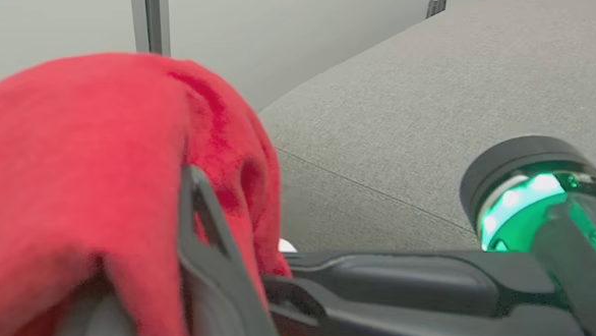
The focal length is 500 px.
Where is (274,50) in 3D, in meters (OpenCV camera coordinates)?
(-0.047, -0.233, 1.001)

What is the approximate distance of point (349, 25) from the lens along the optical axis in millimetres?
1209

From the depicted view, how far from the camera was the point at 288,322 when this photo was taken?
0.107 meters

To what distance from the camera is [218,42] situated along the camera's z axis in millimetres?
851

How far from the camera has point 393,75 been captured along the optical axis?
2.106 feet

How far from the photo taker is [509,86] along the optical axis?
60.4 centimetres

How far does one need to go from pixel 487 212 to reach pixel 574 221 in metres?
0.029

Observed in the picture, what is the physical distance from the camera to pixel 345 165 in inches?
20.13

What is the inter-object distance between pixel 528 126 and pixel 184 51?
19.36 inches

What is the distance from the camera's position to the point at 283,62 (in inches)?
40.95

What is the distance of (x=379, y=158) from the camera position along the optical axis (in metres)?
0.508

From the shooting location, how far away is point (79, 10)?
590 millimetres

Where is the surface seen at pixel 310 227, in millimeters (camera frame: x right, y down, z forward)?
(11, 60, 516)

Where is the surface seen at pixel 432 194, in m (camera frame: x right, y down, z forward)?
(0.113, 0.023, 0.470)

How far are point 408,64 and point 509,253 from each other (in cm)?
56.6

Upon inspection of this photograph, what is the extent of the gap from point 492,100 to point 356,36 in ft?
2.404
